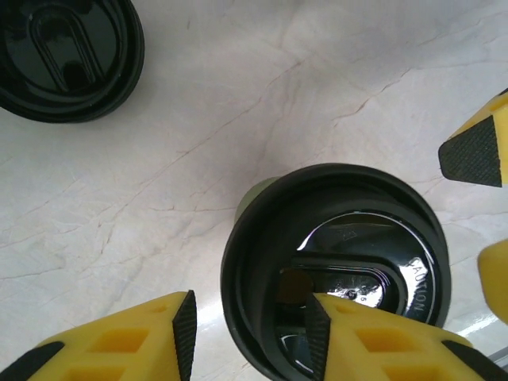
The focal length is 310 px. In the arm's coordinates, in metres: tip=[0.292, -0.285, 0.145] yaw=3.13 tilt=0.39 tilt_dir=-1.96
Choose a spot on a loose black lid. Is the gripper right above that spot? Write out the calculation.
Loose black lid: at (63, 56)
Where the gripper would land: (243, 284)
Gap right in the image ≈ -0.089 m
Gap up in the image ≈ 0.104 m
Image right, in the arm's axes = (cos(yaw), sin(yaw)) = (cos(3.13), sin(3.13)) = (-1.000, 0.012)
Image up, in the arm's axes = (-sin(yaw), cos(yaw)) = (-0.012, -1.000)
Move = gap right × image right + gap up × image up = -0.089 × (-1.000, 0.012) + 0.104 × (-0.012, -1.000) = (0.088, -0.105) m
Goal = tip + move = (0.292, -0.285) + (0.088, -0.105) = (0.380, -0.390) m
Length of the move = √(0.088² + (-0.105)²) = 0.137 m
Lined up (within 0.02 m)? 0.137 ≥ 0.02, so no
